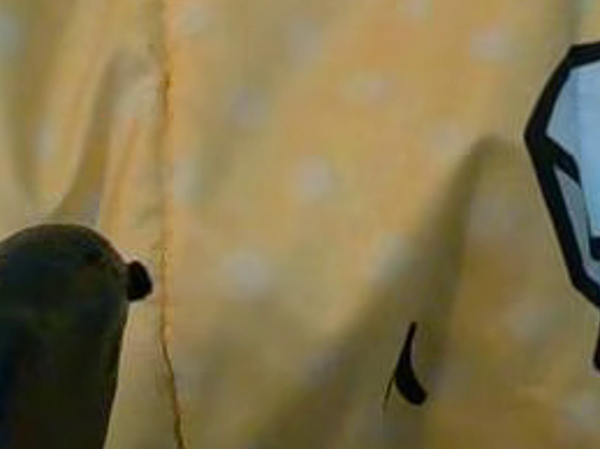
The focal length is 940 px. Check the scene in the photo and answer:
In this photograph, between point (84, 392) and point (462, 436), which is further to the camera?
point (462, 436)

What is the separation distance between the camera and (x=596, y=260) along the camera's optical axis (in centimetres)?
21.7

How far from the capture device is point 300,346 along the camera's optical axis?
0.20m

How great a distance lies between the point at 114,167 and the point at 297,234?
0.04m

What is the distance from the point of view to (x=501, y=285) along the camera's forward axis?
21.0cm

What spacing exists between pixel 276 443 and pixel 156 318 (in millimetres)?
38

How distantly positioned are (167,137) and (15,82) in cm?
3.8

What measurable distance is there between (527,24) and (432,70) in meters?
0.03

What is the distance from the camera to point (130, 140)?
214mm

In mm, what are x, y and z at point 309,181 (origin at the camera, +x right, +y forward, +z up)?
(2, 206, 9)

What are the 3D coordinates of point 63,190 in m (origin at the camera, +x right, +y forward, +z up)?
(-0.051, 0.207, 0.007)

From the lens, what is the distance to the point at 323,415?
0.21 metres

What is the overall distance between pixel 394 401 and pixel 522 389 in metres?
0.03

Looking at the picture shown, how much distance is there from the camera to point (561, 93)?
0.22 meters

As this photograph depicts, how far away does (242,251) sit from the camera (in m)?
0.20

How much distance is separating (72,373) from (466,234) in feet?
0.45

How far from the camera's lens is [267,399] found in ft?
0.66

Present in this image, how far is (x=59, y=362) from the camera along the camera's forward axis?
0.08 m

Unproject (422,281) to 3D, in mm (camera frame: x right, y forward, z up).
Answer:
(26, 204, -12)
